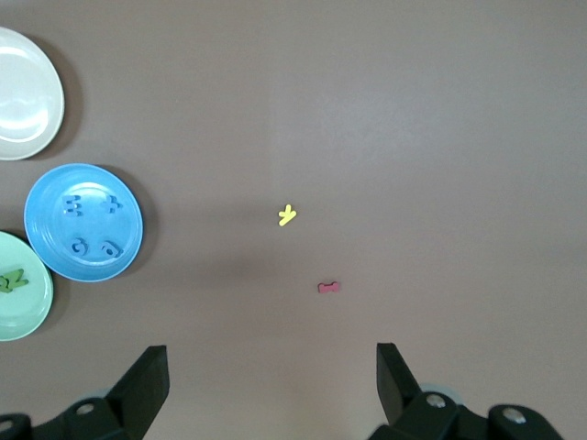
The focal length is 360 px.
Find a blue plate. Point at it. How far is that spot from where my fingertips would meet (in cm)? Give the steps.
Where the fingertips would meet: at (272, 350), depth ≈ 16.4 cm
Blue plate: at (83, 214), depth ≈ 59.8 cm
Forward = object depth − fingertip depth = 59.8 − 16.4 = 43.4 cm
Right of the fingertips ≈ -35.0 cm
Down from the fingertips ≈ -7.1 cm
Straight-line distance = √(forward² + right² + down²) = √(43.4² + (-35.0)² + (-7.1)²) = 56.2 cm
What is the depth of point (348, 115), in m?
0.564
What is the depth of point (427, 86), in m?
0.552
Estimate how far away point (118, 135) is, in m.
0.580
